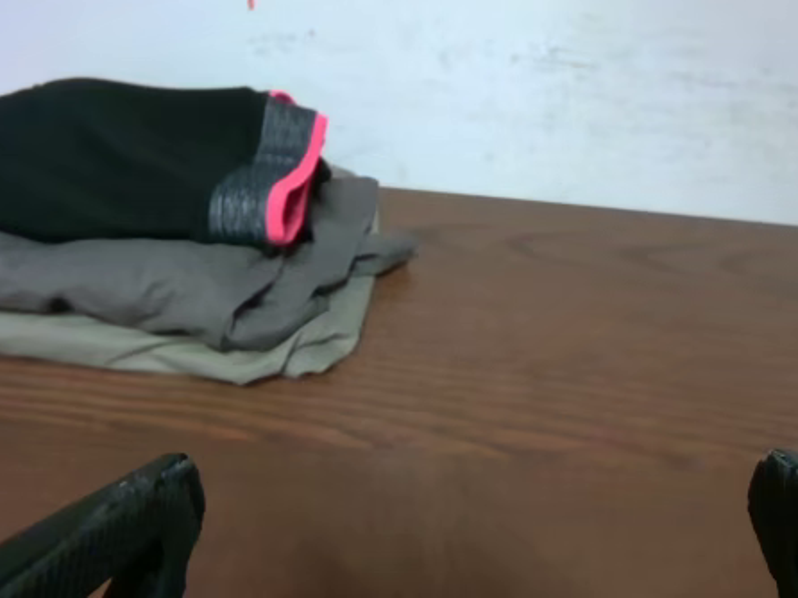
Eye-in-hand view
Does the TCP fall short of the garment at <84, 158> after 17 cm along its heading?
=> Yep
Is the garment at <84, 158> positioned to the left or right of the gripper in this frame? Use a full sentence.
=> To line up with the garment at <84, 158>, the gripper must shift left.
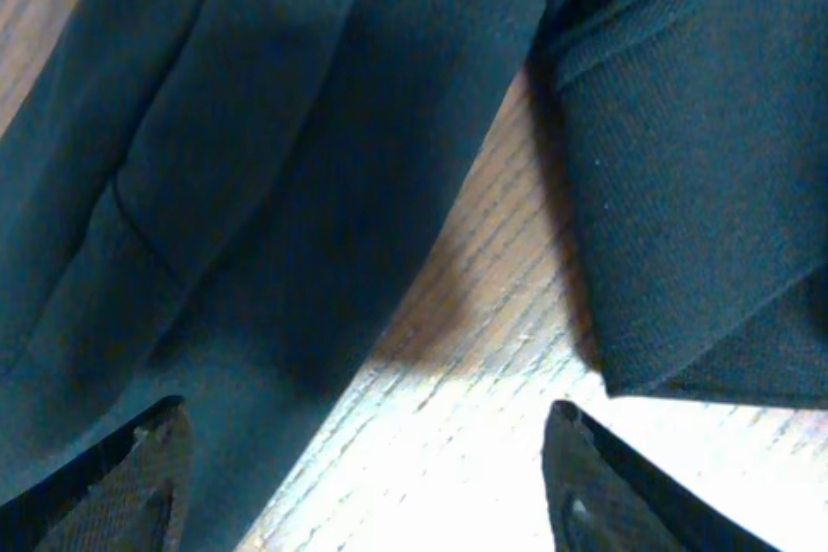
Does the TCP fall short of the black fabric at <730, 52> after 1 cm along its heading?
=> Yep
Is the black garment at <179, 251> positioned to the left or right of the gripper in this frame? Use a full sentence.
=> To line up with the black garment at <179, 251>, the gripper must shift left.
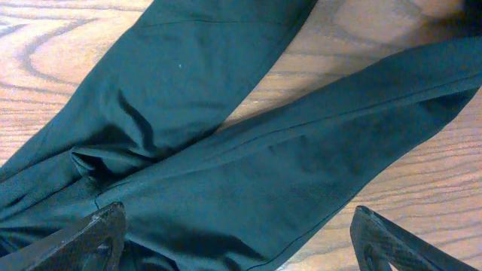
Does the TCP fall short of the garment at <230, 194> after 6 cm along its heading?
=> Yep
